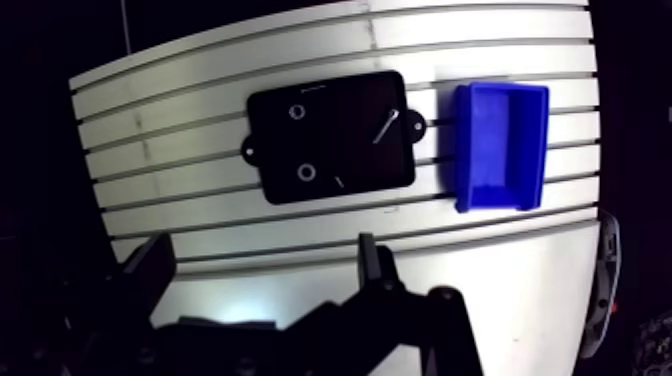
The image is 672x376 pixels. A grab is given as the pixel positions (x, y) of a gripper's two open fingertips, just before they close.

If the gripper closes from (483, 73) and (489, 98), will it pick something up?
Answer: Yes

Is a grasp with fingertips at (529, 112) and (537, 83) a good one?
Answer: No

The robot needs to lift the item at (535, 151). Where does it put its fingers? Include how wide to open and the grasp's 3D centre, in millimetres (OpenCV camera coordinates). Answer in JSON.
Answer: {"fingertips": [[516, 144], [548, 161]], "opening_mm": 54, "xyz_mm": [256, -58, 440]}

